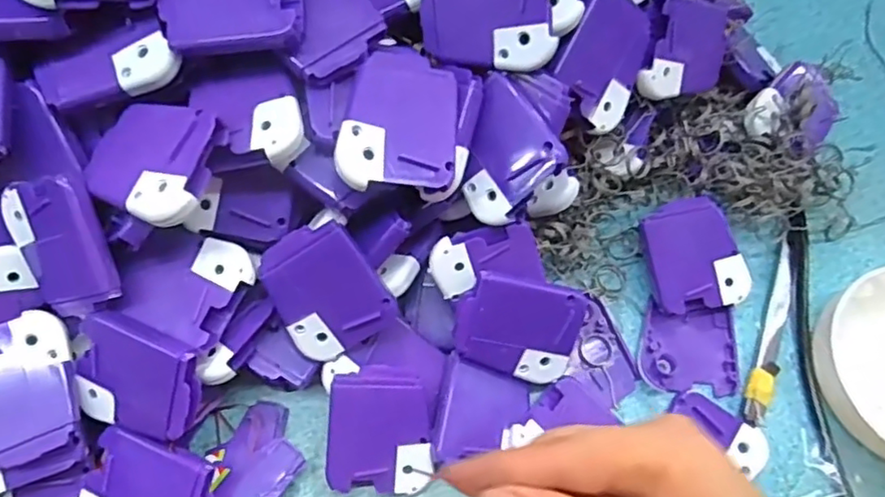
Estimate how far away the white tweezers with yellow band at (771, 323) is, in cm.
34.2
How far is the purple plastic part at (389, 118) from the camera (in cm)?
27.1
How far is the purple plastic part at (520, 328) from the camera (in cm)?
30.9
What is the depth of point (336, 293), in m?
0.29
